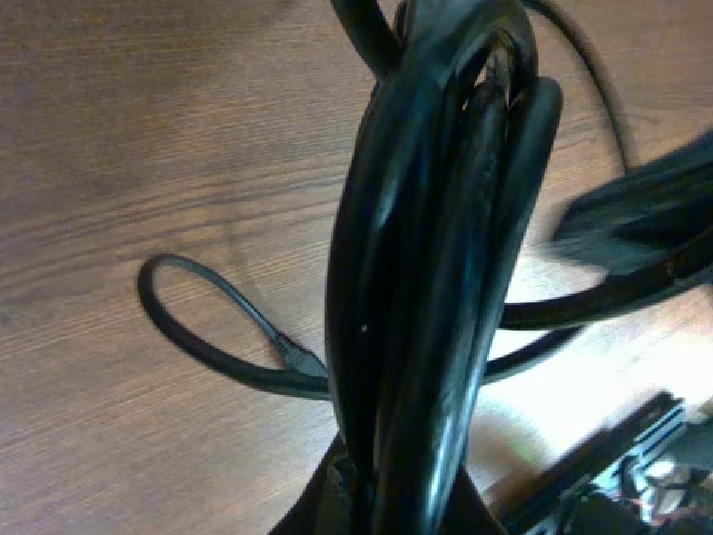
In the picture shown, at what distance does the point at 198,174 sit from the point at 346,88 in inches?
4.07

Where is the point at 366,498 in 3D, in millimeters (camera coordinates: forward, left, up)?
(62, -1, -30)

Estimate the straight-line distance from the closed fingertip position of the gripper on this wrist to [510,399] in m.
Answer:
0.356

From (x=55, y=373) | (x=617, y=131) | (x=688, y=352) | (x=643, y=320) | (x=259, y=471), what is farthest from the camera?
(x=688, y=352)

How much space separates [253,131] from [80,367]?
154 mm

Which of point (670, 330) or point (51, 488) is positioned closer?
point (51, 488)

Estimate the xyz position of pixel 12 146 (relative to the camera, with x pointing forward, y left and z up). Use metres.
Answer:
(0.234, 0.155, 0.055)

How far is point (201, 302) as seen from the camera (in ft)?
0.927

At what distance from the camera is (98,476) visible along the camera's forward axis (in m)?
0.275

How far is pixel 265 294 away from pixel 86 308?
0.300 ft

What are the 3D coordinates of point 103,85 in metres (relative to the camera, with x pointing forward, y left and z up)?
(0.244, 0.121, 0.088)

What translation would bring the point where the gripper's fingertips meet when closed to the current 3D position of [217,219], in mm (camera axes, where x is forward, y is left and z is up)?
(184, 85, 61)

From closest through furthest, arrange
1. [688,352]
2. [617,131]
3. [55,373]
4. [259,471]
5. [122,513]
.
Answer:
[55,373], [122,513], [259,471], [617,131], [688,352]

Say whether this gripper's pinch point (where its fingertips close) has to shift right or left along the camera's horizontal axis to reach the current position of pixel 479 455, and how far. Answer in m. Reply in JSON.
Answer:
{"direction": "right", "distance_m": 0.099}

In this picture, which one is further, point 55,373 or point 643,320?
point 643,320

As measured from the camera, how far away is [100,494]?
27.7 centimetres

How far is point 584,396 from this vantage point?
1.535ft

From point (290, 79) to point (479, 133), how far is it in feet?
0.802

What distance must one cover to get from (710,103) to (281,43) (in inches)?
18.65

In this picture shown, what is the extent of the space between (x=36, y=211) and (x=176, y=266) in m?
0.067

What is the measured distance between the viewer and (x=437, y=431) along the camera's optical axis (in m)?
0.054

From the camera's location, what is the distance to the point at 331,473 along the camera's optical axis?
70 millimetres

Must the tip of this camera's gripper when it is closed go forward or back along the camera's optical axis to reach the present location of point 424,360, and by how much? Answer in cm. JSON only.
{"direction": "back", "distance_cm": 3.9}

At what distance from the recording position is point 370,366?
0.062m

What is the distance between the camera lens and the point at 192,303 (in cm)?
28.1

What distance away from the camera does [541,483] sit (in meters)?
0.460
